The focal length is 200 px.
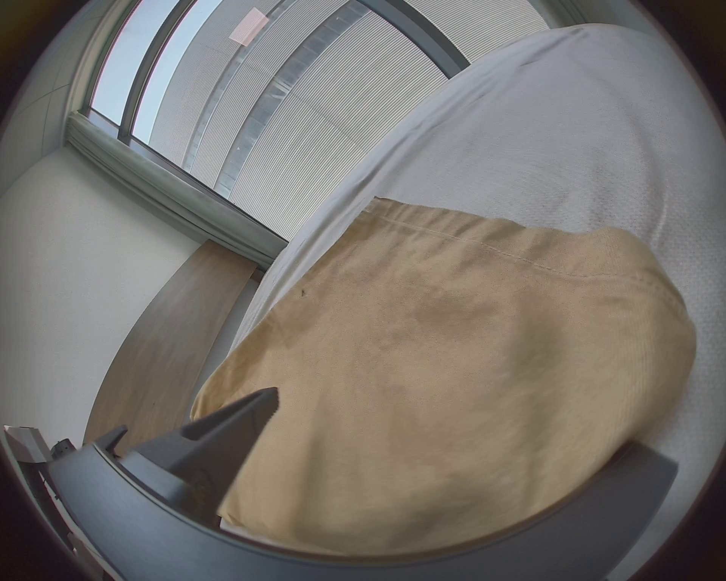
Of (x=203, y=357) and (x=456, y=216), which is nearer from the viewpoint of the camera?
(x=456, y=216)

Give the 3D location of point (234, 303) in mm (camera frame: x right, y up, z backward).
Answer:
(-727, -75, -996)

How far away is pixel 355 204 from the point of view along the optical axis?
0.985 ft

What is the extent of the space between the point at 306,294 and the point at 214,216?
1192mm

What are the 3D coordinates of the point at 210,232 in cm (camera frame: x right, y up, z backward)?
(-95.1, 36.4, -101.2)

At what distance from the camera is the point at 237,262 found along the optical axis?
1.139 meters

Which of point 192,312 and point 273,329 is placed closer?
point 273,329

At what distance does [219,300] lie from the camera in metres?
0.938

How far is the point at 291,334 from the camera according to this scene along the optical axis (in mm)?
202

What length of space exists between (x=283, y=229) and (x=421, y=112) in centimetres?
106.3

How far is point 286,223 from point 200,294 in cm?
67.0

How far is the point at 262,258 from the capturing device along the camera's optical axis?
3.925 ft

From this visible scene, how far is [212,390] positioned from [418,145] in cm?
45.5

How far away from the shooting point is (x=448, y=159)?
14.3cm

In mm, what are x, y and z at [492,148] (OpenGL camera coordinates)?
(91, 99, -103)

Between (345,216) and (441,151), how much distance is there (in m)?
0.179

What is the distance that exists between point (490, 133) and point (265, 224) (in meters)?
1.311

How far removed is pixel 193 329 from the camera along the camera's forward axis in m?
0.767

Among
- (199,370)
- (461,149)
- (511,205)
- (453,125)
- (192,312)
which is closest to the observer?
(511,205)

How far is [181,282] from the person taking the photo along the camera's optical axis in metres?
0.829

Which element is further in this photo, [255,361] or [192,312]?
[192,312]

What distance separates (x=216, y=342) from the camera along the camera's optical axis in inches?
32.73

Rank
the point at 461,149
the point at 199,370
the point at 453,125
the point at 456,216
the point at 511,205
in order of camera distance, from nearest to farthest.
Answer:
1. the point at 511,205
2. the point at 456,216
3. the point at 461,149
4. the point at 453,125
5. the point at 199,370
